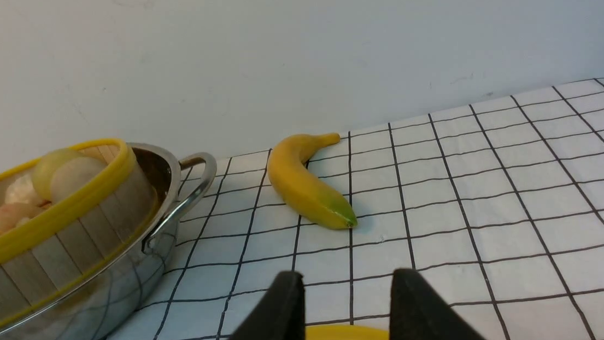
Along the viewing direction, how far away is point x=450, y=12 (centimeters)? Reply in plain English.
I'd estimate 52.0 centimetres.
Give the depth of point x=140, y=278 relative to the camera. Report lengths in centimeters. Reply in plain English.
Looks like 38.3 centimetres.
Quick check: how far is point x=559, y=21 from point x=450, y=12 (centimeters)? Reply in plain English.
11.8 centimetres
What distance separates point x=501, y=71 from the camera (centimeters)? Reply in plain English.
55.3 centimetres from the camera.
